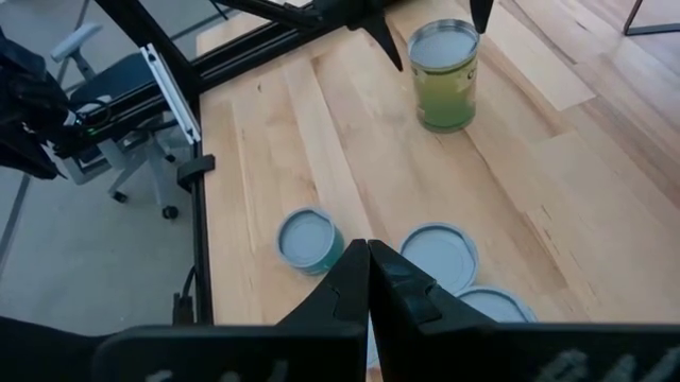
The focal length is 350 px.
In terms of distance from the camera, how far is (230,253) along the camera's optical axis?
40.9cm

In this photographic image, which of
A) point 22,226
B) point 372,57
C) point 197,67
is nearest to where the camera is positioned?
point 372,57

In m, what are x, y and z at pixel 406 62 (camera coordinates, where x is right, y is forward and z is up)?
(0.093, 0.474, 0.182)

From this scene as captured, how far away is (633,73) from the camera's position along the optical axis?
0.361 metres

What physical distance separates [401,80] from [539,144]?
0.627 feet

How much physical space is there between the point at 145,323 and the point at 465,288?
150.8 cm

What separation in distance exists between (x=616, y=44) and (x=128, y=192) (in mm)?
2047

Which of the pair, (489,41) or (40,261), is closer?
(489,41)

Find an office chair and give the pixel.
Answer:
[112,89]

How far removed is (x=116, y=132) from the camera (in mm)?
609

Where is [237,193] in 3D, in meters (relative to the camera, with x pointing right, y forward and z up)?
(-0.132, 0.451, 0.001)

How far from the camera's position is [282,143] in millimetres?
470

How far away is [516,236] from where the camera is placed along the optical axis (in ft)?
1.045

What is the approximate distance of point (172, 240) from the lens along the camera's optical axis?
1.567 meters

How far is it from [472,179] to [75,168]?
5.309 ft

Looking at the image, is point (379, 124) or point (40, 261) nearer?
point (379, 124)

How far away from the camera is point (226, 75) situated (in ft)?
1.892

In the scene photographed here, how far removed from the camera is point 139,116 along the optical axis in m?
0.593
